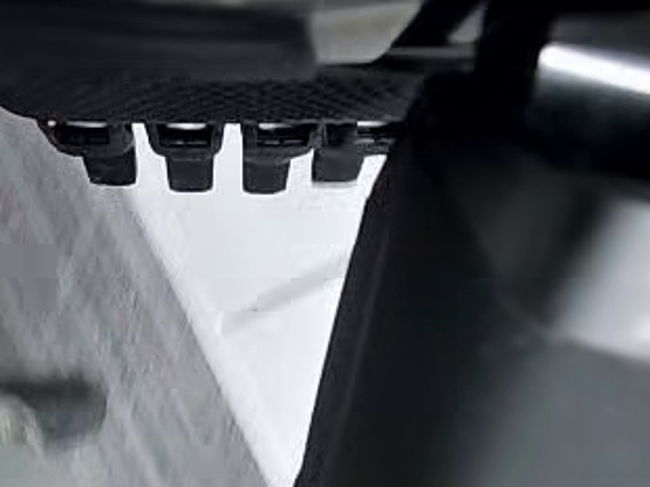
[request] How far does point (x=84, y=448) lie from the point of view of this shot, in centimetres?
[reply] 57.8 cm.
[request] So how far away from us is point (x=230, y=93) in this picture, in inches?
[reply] 2.7 in.
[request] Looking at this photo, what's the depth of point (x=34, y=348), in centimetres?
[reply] 57.8 cm.
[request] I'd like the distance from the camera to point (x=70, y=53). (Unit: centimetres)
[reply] 5.9 cm.
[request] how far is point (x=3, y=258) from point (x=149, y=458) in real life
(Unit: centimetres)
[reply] 25.1 cm.
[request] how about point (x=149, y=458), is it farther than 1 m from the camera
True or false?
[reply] False.
